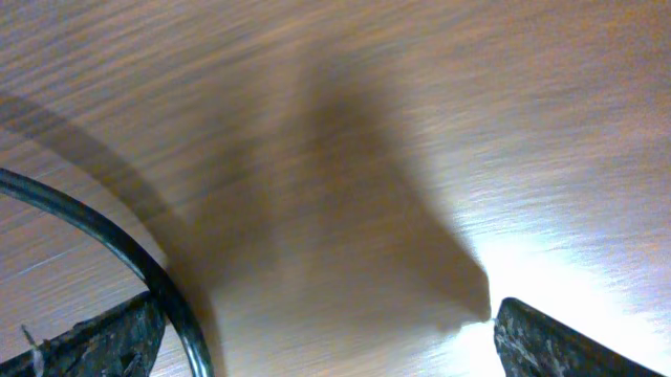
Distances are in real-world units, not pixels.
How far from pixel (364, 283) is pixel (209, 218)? 4.9 centimetres.
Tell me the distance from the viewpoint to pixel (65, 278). 9.8 centimetres.
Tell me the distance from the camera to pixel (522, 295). 10.3 centimetres.
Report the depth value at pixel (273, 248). 9.8 centimetres.
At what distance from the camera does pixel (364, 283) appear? 10.1 centimetres.
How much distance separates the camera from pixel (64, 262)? 9.7 centimetres.
